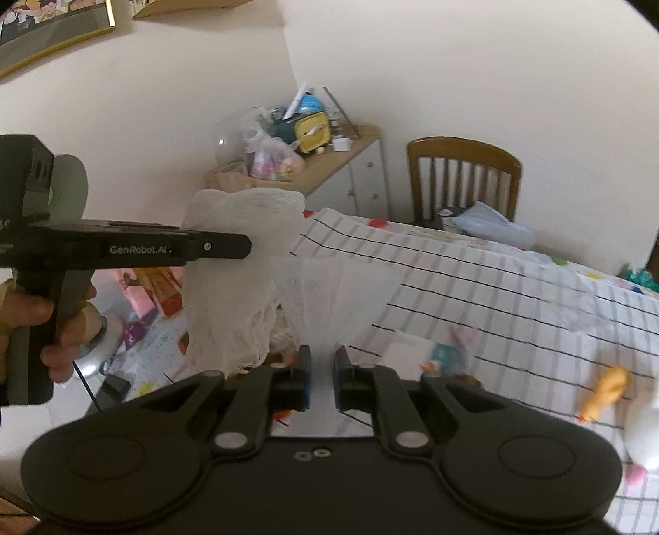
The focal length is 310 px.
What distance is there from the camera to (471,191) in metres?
1.025

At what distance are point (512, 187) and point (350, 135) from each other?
0.637 meters

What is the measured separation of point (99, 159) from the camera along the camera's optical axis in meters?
0.582

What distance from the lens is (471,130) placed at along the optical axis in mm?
945

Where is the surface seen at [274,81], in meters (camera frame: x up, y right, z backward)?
(0.799, -0.198, -1.032)

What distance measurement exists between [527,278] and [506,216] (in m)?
0.617

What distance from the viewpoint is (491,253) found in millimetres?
504

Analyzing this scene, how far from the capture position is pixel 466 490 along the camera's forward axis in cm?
3.9

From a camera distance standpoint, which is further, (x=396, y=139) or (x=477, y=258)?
(x=396, y=139)

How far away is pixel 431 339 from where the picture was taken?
404mm

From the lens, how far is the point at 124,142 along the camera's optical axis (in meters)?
0.629

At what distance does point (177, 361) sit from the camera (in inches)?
17.99

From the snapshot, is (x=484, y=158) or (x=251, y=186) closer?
(x=251, y=186)

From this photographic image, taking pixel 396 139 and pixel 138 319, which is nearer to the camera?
pixel 138 319

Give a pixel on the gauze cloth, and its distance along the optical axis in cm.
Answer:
(239, 279), 21.8 cm

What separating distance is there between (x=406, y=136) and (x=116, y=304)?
3.768ft

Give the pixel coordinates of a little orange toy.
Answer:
(606, 391)

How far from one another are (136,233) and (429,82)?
1147 millimetres

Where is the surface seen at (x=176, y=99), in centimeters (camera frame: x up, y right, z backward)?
(54.1, -44.0, -72.0)
